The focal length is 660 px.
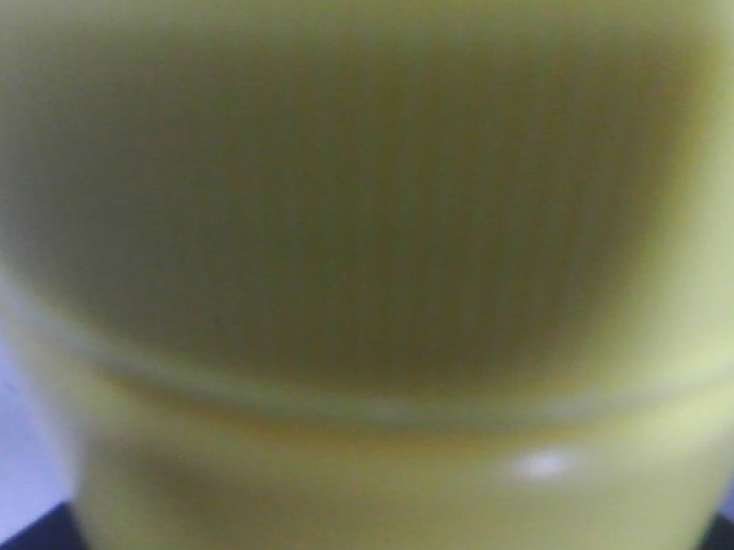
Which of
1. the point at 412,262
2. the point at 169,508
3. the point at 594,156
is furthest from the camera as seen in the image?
the point at 594,156

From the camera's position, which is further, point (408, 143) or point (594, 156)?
point (594, 156)

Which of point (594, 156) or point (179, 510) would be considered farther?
point (594, 156)

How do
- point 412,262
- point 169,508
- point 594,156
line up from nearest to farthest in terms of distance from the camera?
point 169,508 → point 412,262 → point 594,156

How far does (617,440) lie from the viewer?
3.20 inches

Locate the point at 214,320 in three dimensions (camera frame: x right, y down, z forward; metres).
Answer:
(-0.018, 0.005, 0.079)

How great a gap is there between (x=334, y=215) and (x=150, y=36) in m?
0.030

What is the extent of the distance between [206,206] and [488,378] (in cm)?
3.9

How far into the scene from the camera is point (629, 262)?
0.157 metres

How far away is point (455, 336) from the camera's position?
0.288ft

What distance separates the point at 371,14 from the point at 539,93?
2.1 cm

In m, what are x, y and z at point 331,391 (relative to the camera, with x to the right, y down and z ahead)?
(-0.004, 0.013, 0.076)

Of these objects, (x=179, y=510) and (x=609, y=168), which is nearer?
(x=179, y=510)

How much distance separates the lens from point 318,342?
7.7 centimetres

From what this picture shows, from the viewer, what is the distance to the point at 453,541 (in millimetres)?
61

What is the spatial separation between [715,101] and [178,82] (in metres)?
0.127

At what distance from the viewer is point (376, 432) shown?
7.1cm

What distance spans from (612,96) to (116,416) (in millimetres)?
110

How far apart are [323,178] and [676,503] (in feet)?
0.155

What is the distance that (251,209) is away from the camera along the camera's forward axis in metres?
0.074

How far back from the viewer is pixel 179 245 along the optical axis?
78 millimetres

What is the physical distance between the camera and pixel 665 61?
0.091 metres

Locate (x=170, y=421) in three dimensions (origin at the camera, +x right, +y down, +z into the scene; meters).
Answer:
(-0.022, 0.016, 0.073)
